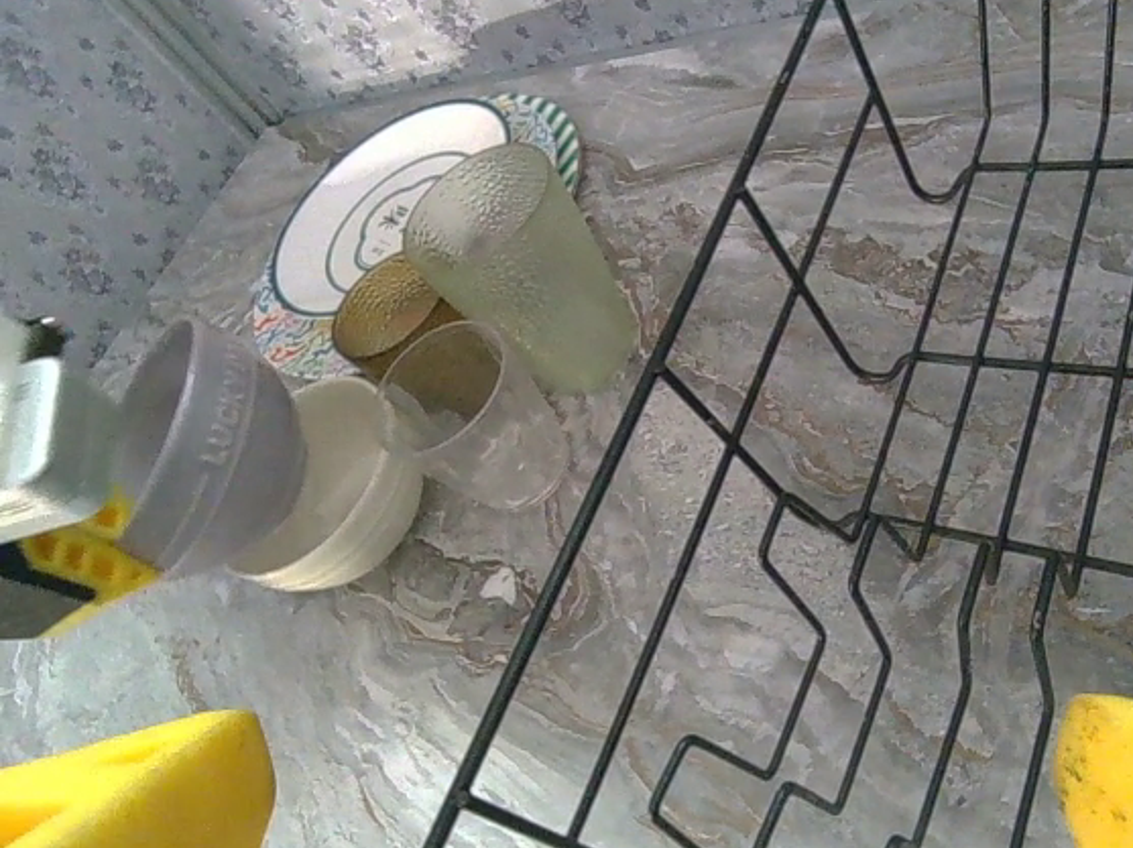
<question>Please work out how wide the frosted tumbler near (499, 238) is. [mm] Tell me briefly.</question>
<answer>Just about 65 mm.</answer>
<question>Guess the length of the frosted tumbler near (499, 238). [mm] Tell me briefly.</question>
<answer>About 127 mm.</answer>
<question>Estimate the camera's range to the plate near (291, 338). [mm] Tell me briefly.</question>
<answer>Depth: 549 mm.</answer>
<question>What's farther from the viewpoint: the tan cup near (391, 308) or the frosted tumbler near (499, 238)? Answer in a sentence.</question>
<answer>That's the tan cup.</answer>
